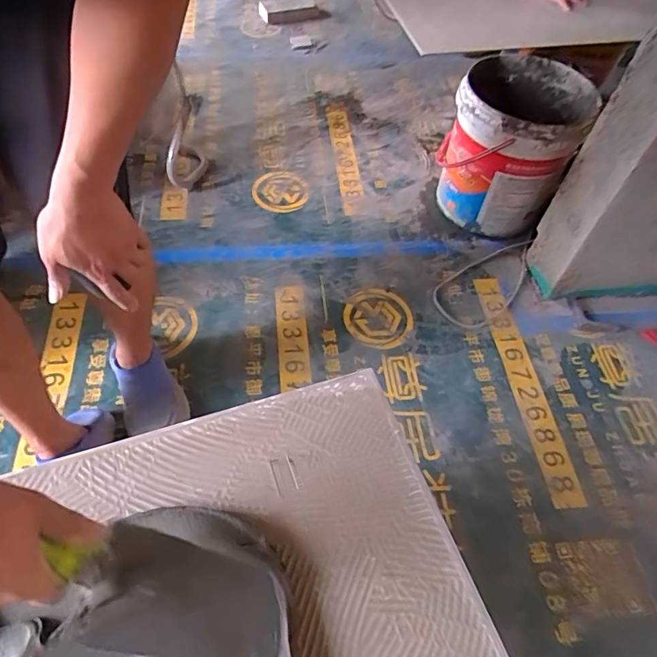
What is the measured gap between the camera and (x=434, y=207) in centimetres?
138.3

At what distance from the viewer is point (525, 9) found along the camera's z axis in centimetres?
133.2

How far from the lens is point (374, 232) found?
4.262ft

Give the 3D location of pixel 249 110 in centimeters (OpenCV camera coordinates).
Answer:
(-26.1, -71.5, 160.1)

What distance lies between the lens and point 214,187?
4.453 ft

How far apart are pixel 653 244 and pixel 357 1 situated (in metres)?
1.585

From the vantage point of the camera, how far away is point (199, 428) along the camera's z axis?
1.939ft

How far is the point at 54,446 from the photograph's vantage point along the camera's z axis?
79.7cm

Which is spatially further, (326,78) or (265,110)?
(326,78)

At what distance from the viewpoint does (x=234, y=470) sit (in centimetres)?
56.7

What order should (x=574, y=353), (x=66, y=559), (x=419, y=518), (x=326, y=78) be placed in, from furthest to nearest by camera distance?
(x=326, y=78)
(x=574, y=353)
(x=419, y=518)
(x=66, y=559)

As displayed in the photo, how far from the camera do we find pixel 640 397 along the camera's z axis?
3.572 feet

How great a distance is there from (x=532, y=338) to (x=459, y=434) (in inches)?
12.27

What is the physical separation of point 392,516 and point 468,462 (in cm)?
44.9

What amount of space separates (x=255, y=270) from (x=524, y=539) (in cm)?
79.5

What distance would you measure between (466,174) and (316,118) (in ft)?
1.947

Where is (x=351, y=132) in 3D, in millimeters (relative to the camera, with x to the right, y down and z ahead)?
(71, -600, 1498)

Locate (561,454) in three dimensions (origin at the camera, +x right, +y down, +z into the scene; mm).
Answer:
(458, 248, 987)

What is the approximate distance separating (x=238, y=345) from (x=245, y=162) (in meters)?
0.633

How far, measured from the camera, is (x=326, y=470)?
1.892 feet

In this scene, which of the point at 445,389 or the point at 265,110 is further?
the point at 265,110

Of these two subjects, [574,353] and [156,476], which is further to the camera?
[574,353]

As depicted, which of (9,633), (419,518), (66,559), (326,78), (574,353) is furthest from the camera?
(326,78)
